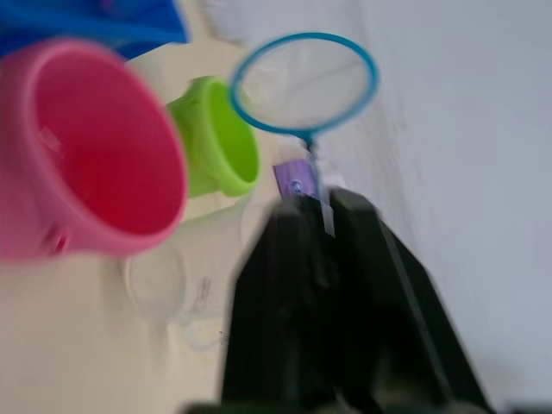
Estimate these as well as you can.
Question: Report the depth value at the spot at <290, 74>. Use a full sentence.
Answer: Measured from the camera, the spot at <290, 74> is 17.5 cm away.

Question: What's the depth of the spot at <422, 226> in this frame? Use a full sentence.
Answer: The depth at the spot at <422, 226> is 80.1 cm.

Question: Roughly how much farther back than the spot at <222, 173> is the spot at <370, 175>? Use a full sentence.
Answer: Relative to the spot at <222, 173>, the spot at <370, 175> is further back by 51.3 cm.

